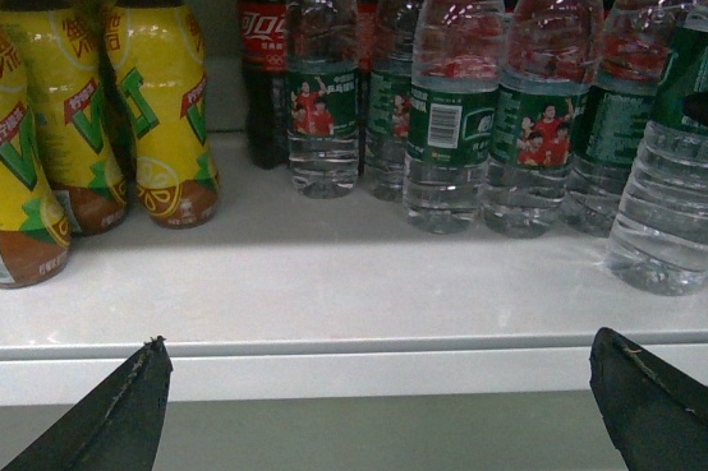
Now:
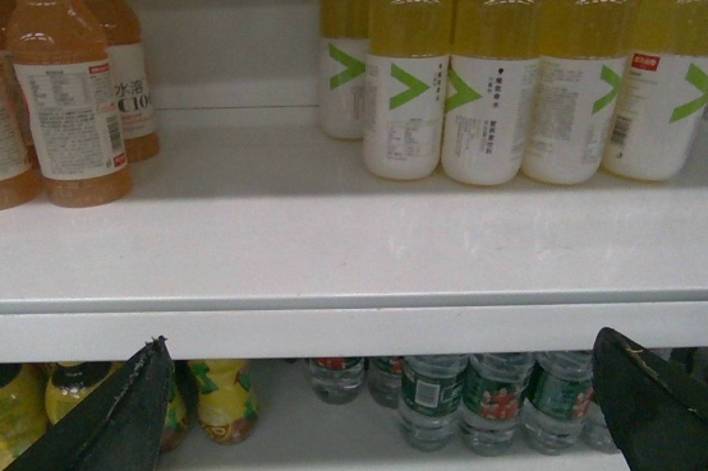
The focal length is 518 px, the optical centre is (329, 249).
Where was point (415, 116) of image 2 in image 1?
out of view
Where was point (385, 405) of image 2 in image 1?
[385, 198]
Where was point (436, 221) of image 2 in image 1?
out of view
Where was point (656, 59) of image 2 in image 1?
out of view
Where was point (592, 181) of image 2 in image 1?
out of view
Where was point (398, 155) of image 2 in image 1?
out of view
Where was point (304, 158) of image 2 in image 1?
out of view
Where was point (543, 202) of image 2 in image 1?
out of view
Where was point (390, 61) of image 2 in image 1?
out of view
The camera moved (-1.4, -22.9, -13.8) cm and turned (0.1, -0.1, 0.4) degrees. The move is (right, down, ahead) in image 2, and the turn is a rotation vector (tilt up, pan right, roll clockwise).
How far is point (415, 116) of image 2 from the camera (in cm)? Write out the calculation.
Same point in image 1: out of view, so can't triangulate
Estimated depth ~ 39.3 cm
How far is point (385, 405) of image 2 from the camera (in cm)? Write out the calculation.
Same point in image 1: (385, 198)
Lens distortion: small
Corrected for the turn = (385, 198) rotated by (-0.1, 0.1, -0.4) degrees = (386, 199)
Parallax in y = 199 - 405 = -206 px
Pixels from centre = 199 - 249 = -50 px
Depth = (focal length * move down - pixels from centre * move ahead) / parallax = (518 * (-22.9) - (-50) * (-13.8)) / (-206) = (-11862.2 - 690) / (-206) = -12552.2 / (-206) = 60.9 cm
